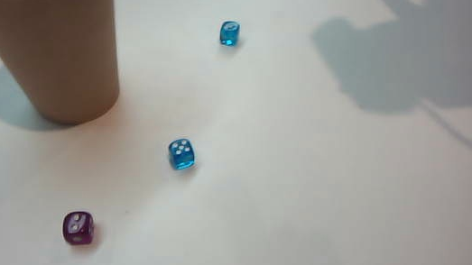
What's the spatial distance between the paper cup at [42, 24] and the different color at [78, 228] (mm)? about 92mm
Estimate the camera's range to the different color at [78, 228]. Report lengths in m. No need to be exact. about 0.19m
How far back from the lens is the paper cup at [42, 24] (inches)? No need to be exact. about 7in
